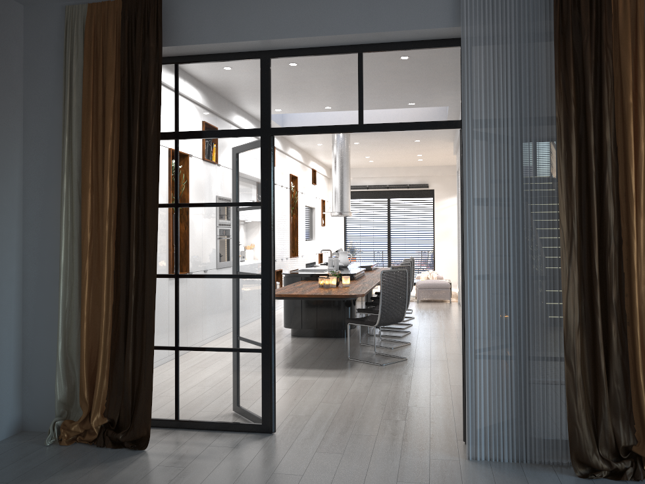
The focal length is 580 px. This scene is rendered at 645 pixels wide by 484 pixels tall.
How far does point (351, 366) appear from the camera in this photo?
6241 mm

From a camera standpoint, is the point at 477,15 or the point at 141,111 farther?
the point at 141,111

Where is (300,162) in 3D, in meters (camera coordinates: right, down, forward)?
(-0.50, -1.79, 13.14)

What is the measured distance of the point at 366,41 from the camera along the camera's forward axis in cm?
394

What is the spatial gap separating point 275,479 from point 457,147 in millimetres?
8785

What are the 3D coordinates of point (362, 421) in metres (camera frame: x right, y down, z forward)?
(0.30, 1.34, 4.38)

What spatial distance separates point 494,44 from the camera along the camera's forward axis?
11.7 feet

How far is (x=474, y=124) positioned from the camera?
11.8 feet

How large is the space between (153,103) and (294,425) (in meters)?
2.49

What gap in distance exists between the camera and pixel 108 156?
3.99m

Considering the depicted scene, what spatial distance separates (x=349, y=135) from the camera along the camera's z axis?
424 inches

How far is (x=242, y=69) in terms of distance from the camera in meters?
4.15

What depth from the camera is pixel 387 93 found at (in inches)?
156

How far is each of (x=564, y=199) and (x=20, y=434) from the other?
3964 mm

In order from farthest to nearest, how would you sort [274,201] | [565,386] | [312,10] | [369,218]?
[369,218] > [274,201] > [312,10] > [565,386]

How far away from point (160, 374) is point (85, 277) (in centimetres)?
89

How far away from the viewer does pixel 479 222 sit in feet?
11.8

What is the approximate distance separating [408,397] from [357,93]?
2.61 m

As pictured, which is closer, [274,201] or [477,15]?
[477,15]

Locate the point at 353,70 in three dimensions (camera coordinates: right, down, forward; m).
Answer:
(0.21, -1.19, 4.01)

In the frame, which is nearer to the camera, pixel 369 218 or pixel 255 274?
pixel 255 274

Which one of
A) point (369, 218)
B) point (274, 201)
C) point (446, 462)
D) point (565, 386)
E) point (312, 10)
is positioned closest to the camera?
point (565, 386)

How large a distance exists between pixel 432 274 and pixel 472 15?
36.5 ft
